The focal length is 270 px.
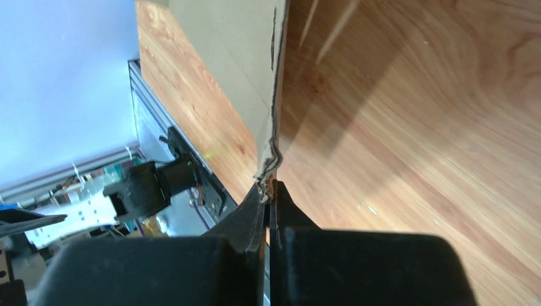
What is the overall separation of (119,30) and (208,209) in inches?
16.33

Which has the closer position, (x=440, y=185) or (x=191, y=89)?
(x=440, y=185)

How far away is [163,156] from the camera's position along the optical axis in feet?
2.219

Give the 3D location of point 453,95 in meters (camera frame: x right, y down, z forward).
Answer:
(0.116, -0.035, 0.169)

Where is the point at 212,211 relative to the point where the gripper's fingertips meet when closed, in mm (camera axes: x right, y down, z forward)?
(-100, 98, 379)

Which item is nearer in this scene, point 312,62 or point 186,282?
point 186,282

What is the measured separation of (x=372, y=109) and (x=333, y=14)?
79 mm

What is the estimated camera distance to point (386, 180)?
8.93 inches

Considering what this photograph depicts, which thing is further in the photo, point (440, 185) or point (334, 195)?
point (334, 195)

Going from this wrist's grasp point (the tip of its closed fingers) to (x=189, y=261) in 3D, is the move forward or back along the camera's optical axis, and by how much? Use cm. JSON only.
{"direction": "back", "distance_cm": 11.8}

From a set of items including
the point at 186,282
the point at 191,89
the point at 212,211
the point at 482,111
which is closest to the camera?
the point at 186,282

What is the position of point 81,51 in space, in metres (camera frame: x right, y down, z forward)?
(-0.376, -0.201, 0.548)

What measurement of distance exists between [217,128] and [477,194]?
1.082 feet

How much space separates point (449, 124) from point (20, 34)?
0.644m

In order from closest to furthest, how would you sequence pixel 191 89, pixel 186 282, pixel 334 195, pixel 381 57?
pixel 186 282
pixel 381 57
pixel 334 195
pixel 191 89

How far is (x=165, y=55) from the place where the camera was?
1.534 ft

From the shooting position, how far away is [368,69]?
8.06 inches

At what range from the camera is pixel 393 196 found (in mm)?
227

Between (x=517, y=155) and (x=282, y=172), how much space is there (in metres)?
0.219

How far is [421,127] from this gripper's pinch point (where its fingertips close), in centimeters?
12.5

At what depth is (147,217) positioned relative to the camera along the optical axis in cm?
44.6

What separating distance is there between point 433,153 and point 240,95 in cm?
21.6

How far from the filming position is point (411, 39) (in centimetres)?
17.5

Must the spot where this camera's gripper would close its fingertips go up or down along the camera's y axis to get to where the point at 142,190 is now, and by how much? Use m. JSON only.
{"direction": "down", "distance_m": 0.044}

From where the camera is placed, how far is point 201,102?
426mm

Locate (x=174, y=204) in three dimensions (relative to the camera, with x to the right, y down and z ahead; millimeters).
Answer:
(-257, 148, 754)

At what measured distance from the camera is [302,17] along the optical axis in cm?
23.2
